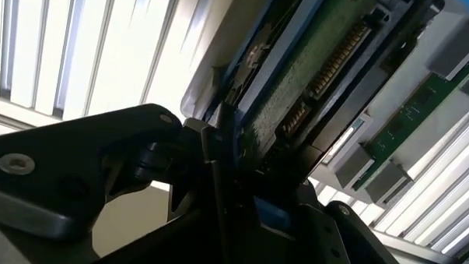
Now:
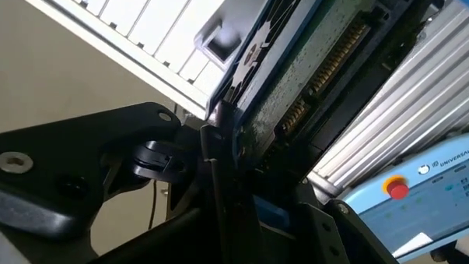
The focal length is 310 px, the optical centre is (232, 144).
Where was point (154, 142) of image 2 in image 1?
moved
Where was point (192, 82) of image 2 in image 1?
hidden
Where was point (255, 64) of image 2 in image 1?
moved
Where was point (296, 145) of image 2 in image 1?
moved
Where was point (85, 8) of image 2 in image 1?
[9, 101]
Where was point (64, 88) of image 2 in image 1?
hidden
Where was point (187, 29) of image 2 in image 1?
[167, 96]
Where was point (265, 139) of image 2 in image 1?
moved
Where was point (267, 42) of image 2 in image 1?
moved
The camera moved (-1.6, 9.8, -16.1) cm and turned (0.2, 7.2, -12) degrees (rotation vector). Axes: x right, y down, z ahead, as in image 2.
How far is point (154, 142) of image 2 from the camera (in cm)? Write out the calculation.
Same point in image 1: it moved, so can't triangulate
Depth by eye ≈ 10.5 cm
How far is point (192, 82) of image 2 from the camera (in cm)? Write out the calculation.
Same point in image 1: hidden, so can't triangulate
Depth by eye ≈ 44.1 cm
